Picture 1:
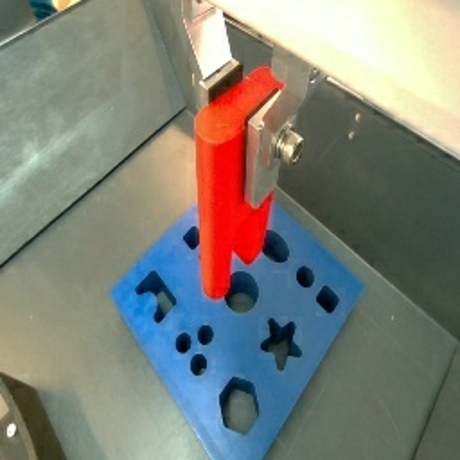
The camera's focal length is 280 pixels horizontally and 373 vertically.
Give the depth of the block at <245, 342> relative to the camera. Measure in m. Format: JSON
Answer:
{"estimate_m": 0.322}
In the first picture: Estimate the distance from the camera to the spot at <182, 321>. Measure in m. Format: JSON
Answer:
{"estimate_m": 0.336}
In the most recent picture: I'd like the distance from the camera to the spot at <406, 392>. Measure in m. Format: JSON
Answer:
{"estimate_m": 0.338}
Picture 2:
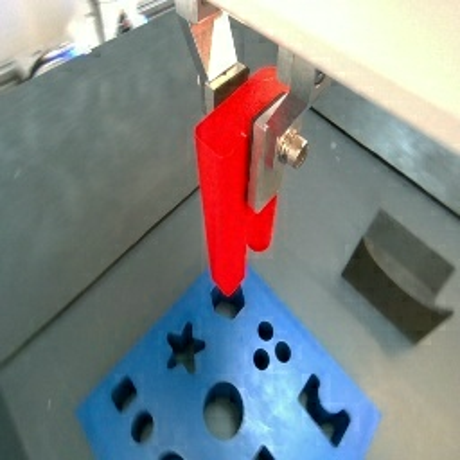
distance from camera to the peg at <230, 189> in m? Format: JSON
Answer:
{"estimate_m": 0.132}
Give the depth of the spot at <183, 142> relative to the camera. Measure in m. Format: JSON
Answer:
{"estimate_m": 0.471}
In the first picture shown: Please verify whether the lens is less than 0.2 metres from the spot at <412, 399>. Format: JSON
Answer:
{"estimate": false}
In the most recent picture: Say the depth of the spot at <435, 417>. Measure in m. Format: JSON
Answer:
{"estimate_m": 0.343}
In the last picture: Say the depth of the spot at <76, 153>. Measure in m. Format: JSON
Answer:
{"estimate_m": 0.378}
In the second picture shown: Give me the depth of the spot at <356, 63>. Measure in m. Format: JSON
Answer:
{"estimate_m": 0.067}
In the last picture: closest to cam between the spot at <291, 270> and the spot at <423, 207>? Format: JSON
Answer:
{"estimate": "spot at <291, 270>"}
